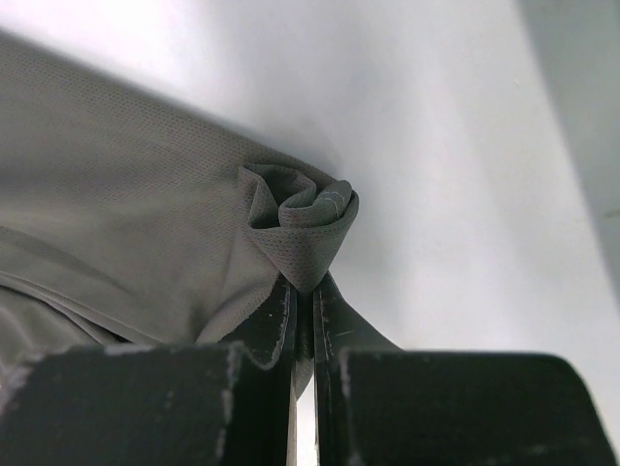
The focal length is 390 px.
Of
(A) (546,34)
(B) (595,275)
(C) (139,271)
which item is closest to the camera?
(A) (546,34)

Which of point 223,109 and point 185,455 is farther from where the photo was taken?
point 223,109

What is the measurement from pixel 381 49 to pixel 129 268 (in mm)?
147

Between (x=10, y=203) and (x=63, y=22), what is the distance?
0.090 meters

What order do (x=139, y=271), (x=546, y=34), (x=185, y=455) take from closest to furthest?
(x=185, y=455) → (x=546, y=34) → (x=139, y=271)

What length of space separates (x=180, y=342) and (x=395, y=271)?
11.5 cm

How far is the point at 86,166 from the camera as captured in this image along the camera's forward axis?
166mm

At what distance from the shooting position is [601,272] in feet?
0.441

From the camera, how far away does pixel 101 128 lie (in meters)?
0.157

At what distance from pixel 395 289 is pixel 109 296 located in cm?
14.1

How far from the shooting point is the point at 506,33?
11.3 centimetres

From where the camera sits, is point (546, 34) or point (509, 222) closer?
point (546, 34)

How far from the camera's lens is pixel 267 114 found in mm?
143

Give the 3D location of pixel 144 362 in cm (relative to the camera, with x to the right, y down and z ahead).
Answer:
(-1.4, 1.1, 3.4)

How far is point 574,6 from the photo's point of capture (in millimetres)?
107

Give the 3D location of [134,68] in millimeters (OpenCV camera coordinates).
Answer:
(-67, -63, 148)

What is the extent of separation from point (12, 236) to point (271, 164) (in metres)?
0.148

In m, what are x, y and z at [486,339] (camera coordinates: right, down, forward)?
(0.071, 0.043, 0.157)

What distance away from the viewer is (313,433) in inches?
8.37

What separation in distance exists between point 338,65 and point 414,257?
75 mm

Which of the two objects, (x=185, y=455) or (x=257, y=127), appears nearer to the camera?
(x=185, y=455)

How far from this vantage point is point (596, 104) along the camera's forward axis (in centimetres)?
11.5

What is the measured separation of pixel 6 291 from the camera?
0.217 meters
